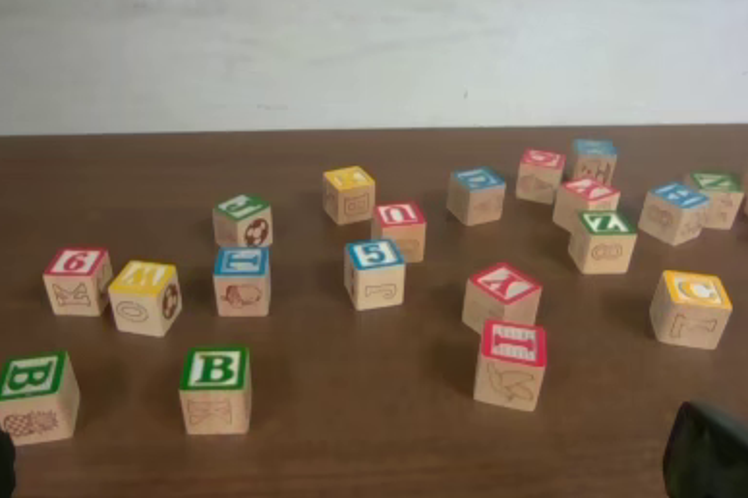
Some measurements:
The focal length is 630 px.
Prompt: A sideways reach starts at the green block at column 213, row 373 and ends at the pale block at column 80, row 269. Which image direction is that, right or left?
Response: Left.

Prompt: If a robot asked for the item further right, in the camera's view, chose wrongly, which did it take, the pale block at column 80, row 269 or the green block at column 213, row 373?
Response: The pale block.

